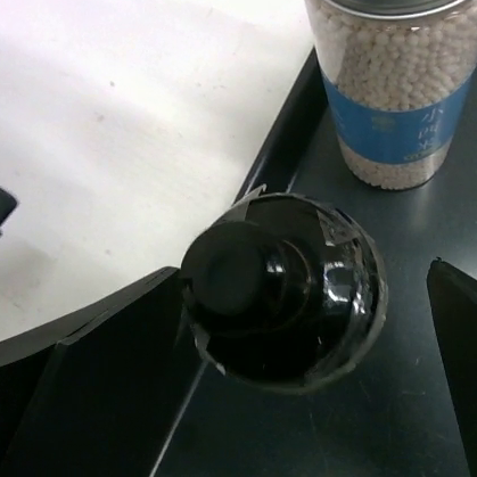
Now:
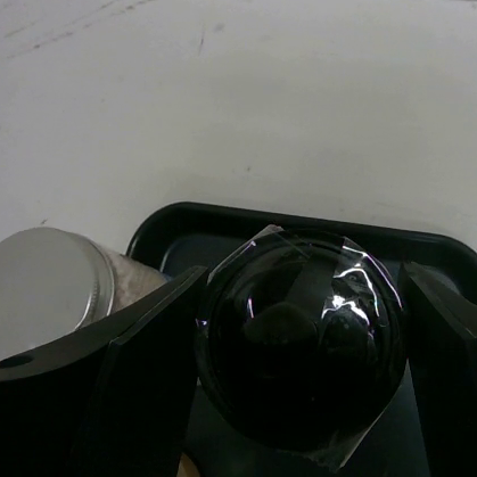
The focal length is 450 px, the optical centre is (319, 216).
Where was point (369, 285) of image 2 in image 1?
moved
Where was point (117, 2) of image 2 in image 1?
out of view
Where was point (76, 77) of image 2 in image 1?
out of view
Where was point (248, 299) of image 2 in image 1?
moved
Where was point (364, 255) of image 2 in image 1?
moved
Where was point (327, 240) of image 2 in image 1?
moved
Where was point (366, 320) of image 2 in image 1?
moved
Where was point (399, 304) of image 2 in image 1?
on the gripper
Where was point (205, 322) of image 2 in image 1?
on the gripper
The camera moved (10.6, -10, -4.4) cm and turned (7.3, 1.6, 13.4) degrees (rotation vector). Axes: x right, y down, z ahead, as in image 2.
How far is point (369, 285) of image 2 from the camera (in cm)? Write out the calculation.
Same point in image 1: it moved, so can't triangulate
Estimated depth ≈ 13.4 cm
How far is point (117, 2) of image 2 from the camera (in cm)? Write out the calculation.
Same point in image 1: out of view, so can't triangulate
Estimated depth ≈ 42.9 cm
